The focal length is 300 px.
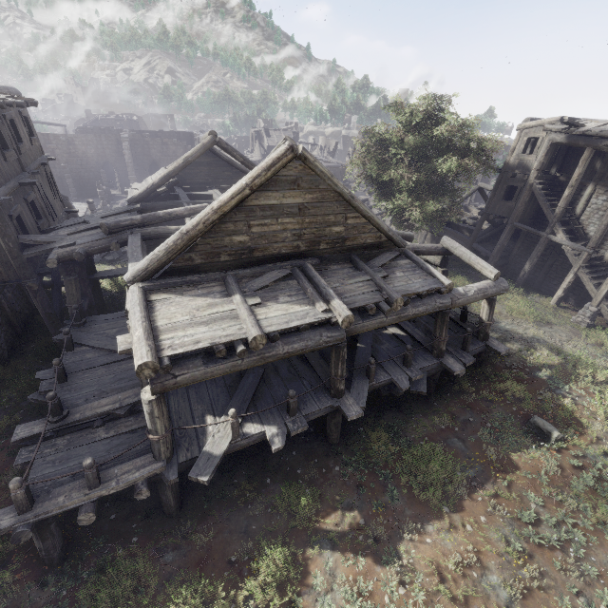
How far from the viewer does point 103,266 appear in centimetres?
2092

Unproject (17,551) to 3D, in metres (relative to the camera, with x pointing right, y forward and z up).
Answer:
(-6.31, 6.70, -5.45)

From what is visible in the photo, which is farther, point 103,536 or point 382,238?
point 382,238

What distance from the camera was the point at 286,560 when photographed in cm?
669

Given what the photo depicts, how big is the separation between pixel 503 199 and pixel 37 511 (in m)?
26.5

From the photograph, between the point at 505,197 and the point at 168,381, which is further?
the point at 505,197

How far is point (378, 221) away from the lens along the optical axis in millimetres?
9727

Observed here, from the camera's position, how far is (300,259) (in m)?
8.95

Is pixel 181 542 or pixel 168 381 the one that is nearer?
pixel 168 381

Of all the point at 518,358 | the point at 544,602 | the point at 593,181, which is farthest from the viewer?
the point at 593,181

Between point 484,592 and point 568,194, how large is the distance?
1985cm

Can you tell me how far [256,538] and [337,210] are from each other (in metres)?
8.66

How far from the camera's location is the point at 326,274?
9000 mm

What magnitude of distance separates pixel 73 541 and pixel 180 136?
174ft

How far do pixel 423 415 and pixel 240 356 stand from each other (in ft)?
23.2

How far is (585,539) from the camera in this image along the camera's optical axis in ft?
21.9

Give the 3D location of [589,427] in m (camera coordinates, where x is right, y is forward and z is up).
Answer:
(8.47, 9.02, -3.65)

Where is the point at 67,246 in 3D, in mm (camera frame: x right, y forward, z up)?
(-8209, 10570, 1998)

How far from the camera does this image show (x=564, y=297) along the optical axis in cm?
1992

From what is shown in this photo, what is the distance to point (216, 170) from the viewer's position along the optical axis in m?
19.7

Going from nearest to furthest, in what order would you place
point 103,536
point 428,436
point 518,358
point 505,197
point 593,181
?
1. point 103,536
2. point 428,436
3. point 518,358
4. point 593,181
5. point 505,197

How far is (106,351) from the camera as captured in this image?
986 cm

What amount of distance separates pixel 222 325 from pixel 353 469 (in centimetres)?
556
